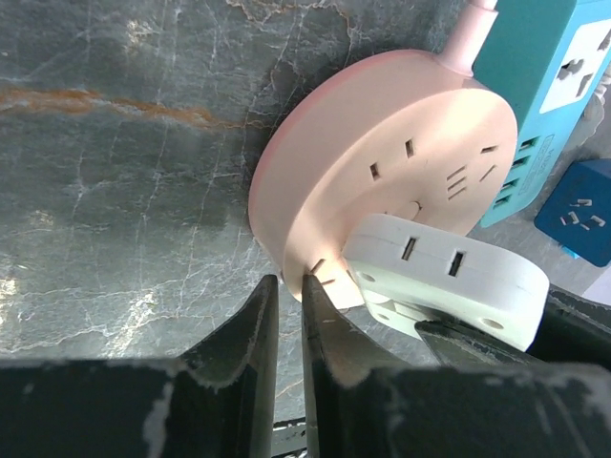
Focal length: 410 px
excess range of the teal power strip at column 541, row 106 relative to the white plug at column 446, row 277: 58 mm.
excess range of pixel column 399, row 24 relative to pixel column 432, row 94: 25 mm.
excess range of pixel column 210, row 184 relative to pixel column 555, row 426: 104 mm.
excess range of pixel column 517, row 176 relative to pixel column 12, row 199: 91 mm.
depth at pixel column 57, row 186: 107 mm.
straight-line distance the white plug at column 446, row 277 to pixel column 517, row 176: 112 mm.
